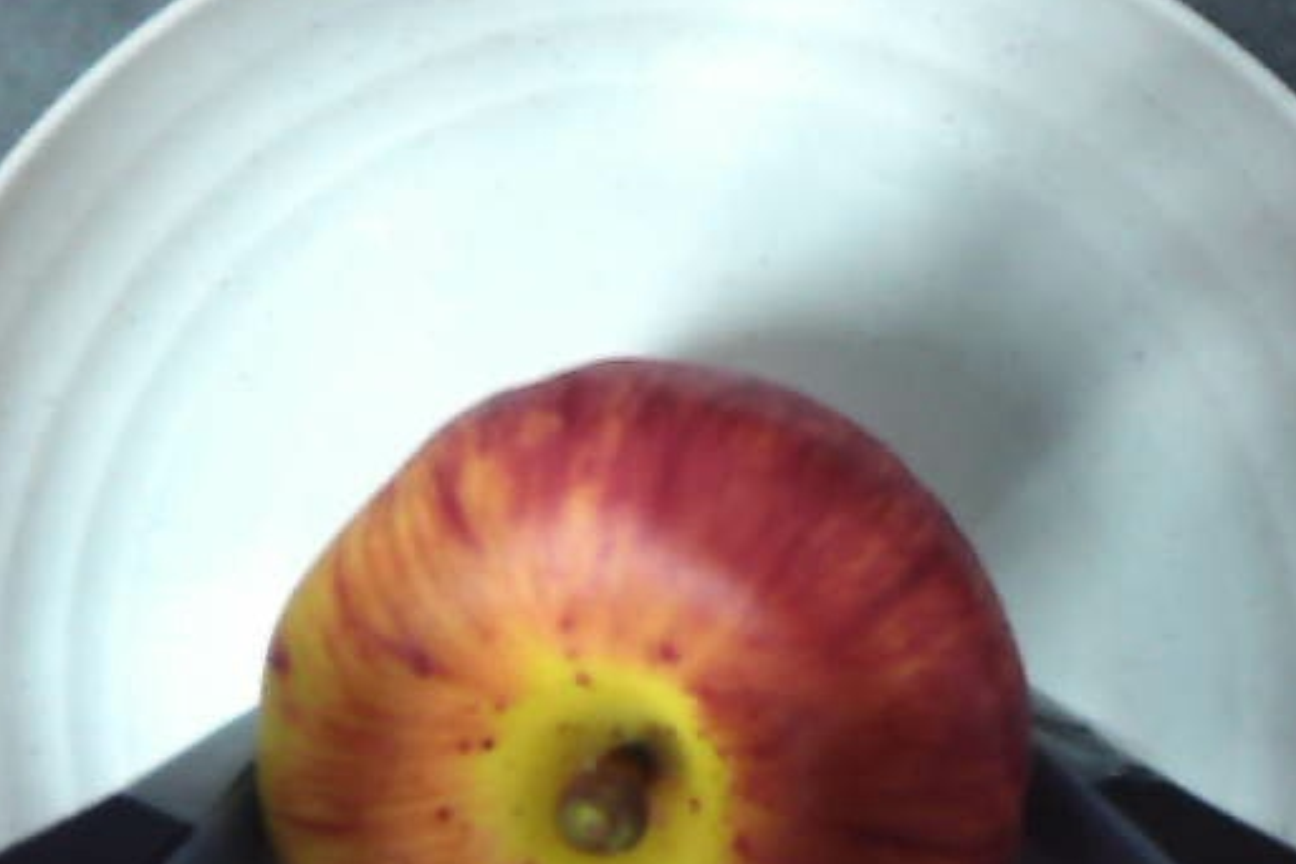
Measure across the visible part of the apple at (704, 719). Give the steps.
True span ≈ 6.3 cm
Endpoints: (261, 716), (1027, 722)
Span in pixels = √((1027 - 261)² + (722 - 716)²) = 766 px
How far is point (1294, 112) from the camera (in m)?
0.120
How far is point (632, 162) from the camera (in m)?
0.148
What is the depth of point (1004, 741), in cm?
9.0
